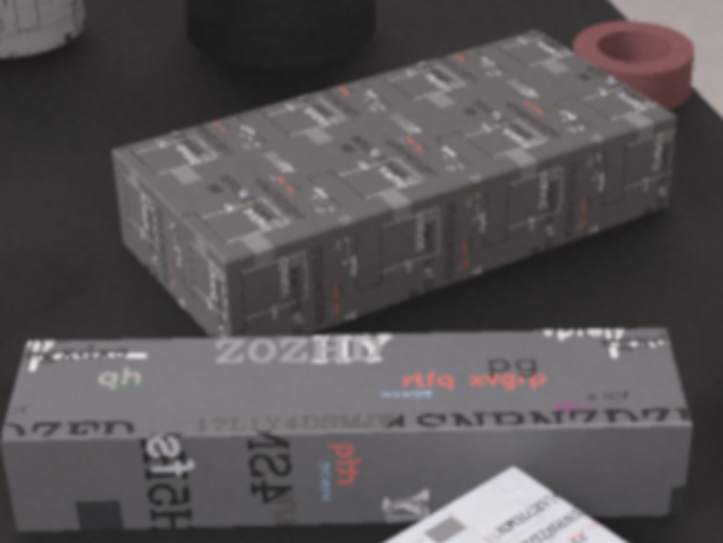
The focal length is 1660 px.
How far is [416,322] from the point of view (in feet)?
1.890

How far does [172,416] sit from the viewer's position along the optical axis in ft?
1.564

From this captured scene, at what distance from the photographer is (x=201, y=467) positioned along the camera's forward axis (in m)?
0.476

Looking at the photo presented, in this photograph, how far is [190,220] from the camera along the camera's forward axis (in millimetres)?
558

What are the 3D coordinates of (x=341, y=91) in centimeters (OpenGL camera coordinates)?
(-0.7, 6.8, -63.6)

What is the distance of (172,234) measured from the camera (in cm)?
57.2

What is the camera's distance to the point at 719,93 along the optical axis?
2721 mm

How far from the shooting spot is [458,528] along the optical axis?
453 mm

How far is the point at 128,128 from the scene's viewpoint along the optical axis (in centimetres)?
69.9

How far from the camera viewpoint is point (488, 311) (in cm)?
58.1

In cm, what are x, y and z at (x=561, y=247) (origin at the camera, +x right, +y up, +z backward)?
(7.4, 0.9, -61.5)
